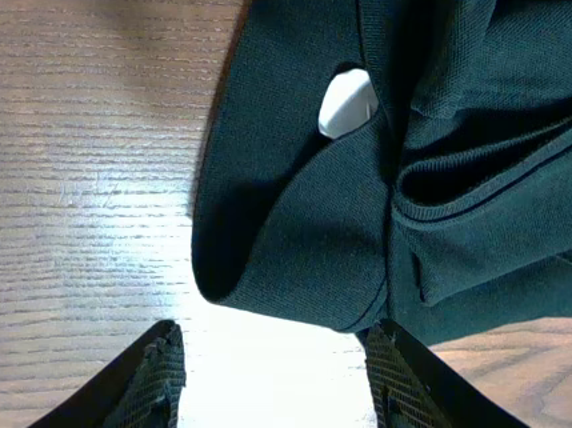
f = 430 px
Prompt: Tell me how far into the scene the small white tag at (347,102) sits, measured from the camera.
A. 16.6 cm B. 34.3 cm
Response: A

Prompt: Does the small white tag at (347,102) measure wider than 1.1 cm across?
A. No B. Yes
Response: B

